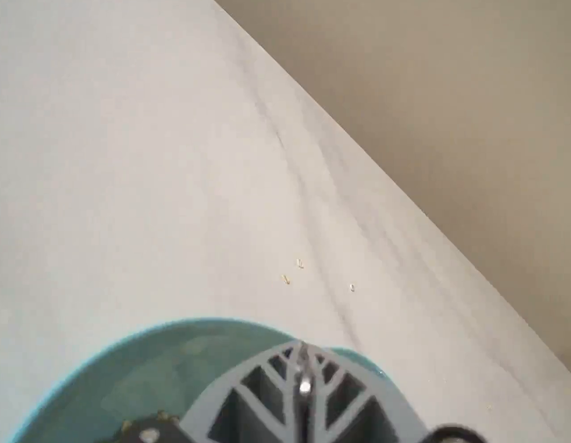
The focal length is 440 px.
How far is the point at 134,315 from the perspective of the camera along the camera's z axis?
0.659 ft

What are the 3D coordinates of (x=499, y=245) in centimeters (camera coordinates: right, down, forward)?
(53.3, 5.8, 103.6)

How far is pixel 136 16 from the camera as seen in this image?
0.432 metres

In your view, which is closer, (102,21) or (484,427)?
(102,21)

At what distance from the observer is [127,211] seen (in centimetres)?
24.4

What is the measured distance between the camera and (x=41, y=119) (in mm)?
239

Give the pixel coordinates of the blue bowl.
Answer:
(82,413)

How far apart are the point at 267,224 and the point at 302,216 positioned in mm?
67

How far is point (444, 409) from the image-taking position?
14.40 inches

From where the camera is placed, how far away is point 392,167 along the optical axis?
0.961 meters

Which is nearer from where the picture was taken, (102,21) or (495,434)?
(102,21)

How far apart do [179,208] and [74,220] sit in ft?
0.255

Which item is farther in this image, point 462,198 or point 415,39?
point 462,198

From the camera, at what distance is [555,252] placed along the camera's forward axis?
3.383 feet

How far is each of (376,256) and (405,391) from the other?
7.00 inches

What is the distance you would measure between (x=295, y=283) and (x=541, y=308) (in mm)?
1074

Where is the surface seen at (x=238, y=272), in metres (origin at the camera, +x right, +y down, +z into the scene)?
(-0.030, 0.033, 0.281)

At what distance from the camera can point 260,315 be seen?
269 millimetres
